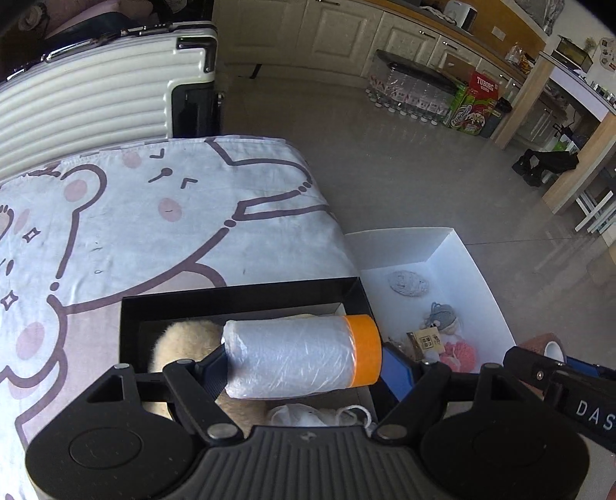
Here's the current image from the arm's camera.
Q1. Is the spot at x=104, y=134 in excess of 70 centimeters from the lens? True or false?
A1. false

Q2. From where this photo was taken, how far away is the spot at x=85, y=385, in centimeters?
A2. 20 centimeters

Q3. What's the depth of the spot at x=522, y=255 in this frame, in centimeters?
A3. 77 centimeters

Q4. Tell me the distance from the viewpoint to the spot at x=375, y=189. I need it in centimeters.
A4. 73 centimeters

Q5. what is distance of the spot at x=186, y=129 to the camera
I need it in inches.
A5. 16 inches

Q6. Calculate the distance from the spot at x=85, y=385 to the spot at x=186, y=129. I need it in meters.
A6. 0.40 meters

